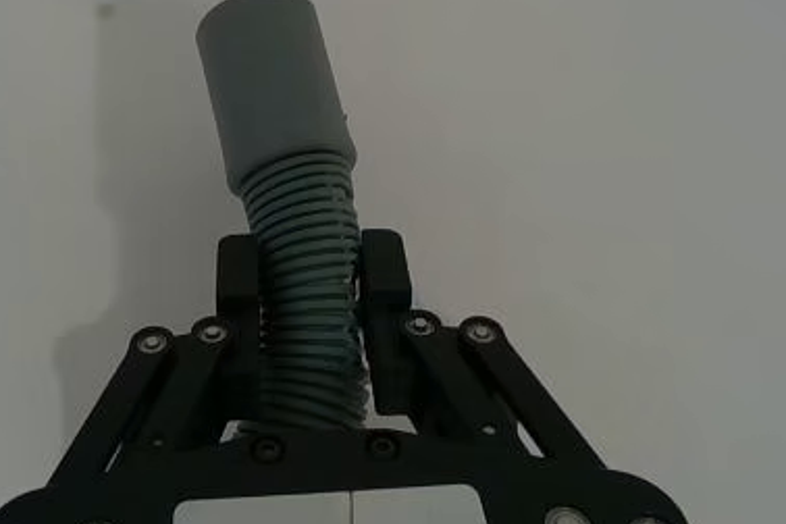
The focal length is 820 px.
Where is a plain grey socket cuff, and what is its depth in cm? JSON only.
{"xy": [277, 77], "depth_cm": 17.0}
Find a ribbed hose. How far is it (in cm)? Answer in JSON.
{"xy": [310, 275], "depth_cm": 16.1}
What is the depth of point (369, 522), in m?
0.10
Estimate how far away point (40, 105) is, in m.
0.20
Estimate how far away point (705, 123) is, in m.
0.21
